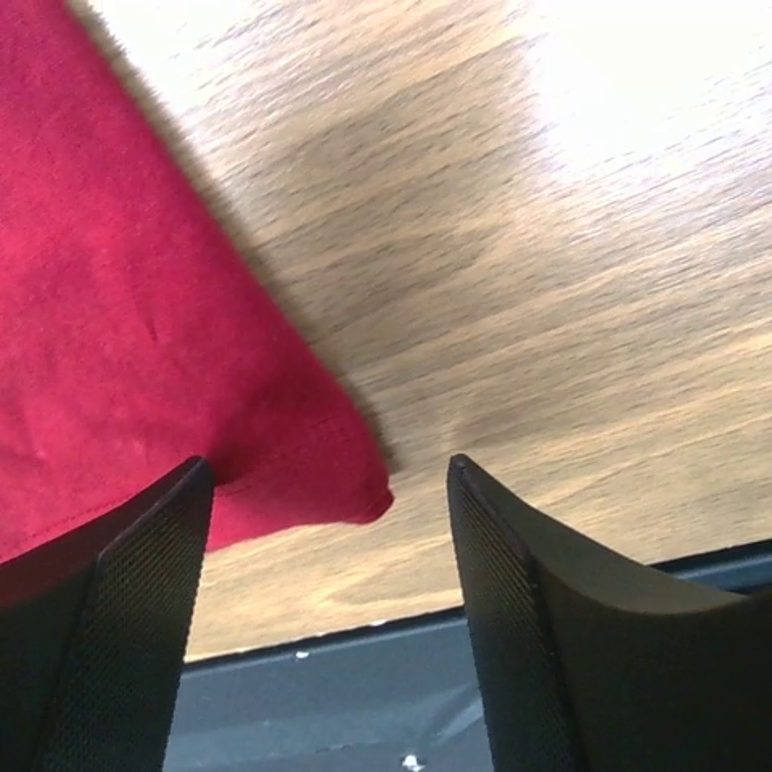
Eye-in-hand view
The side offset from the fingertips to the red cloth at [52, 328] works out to 6.2 cm to the left.
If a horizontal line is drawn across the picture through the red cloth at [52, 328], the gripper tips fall below it.
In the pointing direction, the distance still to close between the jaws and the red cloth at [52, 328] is 2.3 cm.
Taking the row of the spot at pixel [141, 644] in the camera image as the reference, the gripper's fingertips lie above it.
